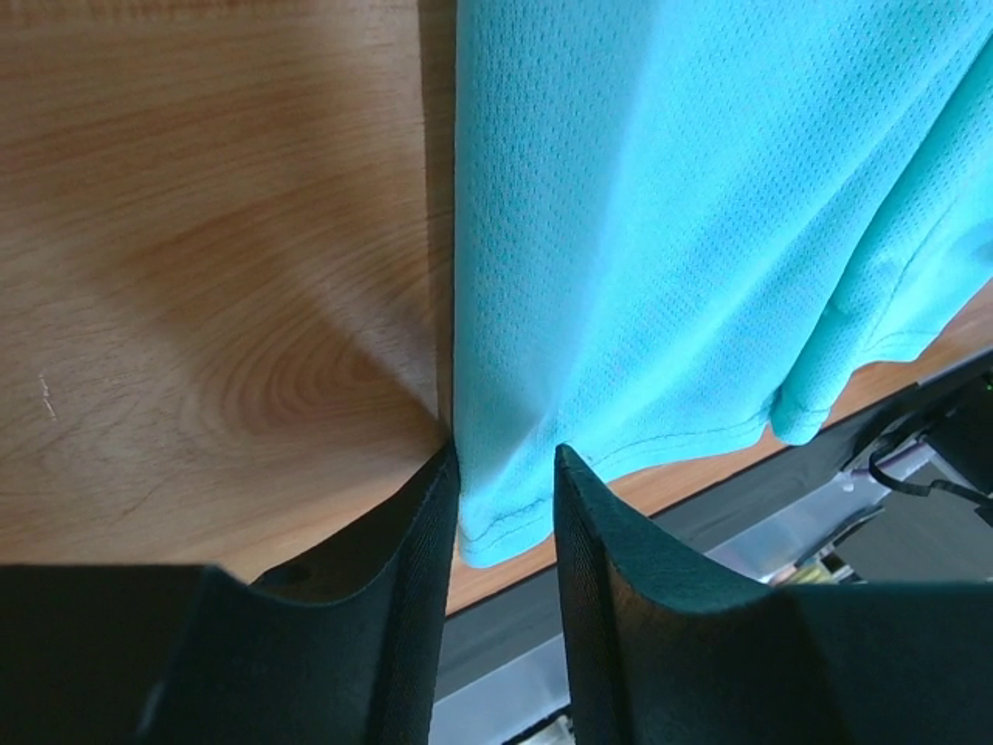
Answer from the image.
By how much, and which way, is the teal cloth at <725, 202> off to the side of the gripper?
=> 4.5 cm to the right
if the hand moves 1 cm straight ahead, does it still fall short of the teal cloth at <725, 202>
Answer yes or no.
=> yes
